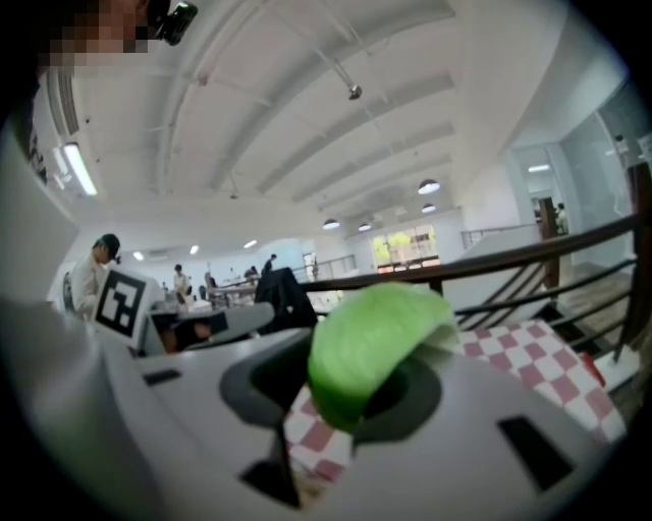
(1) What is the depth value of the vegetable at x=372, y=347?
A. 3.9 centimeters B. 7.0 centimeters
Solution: B
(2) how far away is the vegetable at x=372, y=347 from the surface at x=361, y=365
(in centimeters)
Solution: 1.1 centimeters
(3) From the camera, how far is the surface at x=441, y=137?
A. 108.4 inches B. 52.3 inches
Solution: A
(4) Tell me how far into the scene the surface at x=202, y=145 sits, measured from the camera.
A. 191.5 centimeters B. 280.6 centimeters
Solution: A
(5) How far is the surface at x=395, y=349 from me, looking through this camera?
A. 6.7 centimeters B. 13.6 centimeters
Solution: A
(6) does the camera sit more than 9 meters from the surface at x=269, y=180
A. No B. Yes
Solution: A
